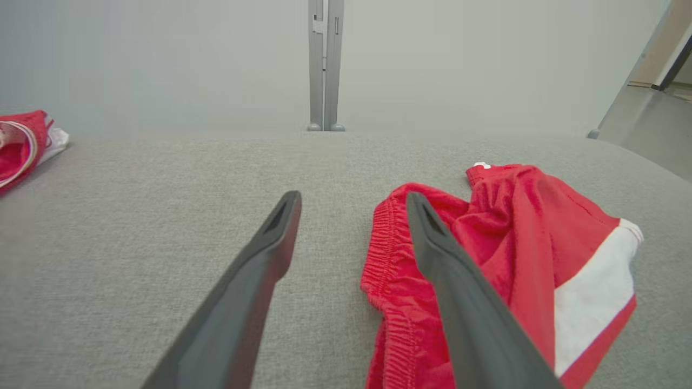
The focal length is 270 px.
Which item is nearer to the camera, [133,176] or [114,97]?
[133,176]

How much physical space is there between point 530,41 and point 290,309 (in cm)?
89.2

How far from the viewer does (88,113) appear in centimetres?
63.0

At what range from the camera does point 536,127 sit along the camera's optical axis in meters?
0.881

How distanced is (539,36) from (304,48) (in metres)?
0.636

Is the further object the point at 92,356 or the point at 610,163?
the point at 610,163

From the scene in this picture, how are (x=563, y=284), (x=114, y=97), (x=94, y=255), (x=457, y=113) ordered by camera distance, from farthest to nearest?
(x=457, y=113) → (x=114, y=97) → (x=94, y=255) → (x=563, y=284)

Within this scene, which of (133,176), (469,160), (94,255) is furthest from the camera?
(469,160)

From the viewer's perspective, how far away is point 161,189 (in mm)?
268

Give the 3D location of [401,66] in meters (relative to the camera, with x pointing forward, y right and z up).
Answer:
(0.689, 0.146, 0.311)

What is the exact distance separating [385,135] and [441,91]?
0.435 m

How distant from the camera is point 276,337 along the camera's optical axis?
0.540 ft

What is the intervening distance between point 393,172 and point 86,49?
2.400 feet

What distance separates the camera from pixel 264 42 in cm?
60.9

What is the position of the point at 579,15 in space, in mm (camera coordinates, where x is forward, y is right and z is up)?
(679, 632, 458)

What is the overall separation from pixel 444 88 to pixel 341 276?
27.65 inches

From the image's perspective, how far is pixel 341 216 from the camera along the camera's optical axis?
9.85 inches

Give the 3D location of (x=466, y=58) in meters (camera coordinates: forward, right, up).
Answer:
(0.704, 0.325, 0.340)

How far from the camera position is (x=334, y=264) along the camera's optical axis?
20.8cm

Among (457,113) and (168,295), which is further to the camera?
(457,113)

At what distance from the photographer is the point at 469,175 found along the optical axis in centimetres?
30.6

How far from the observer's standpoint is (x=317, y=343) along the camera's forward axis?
0.536 ft

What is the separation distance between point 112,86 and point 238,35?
0.332m
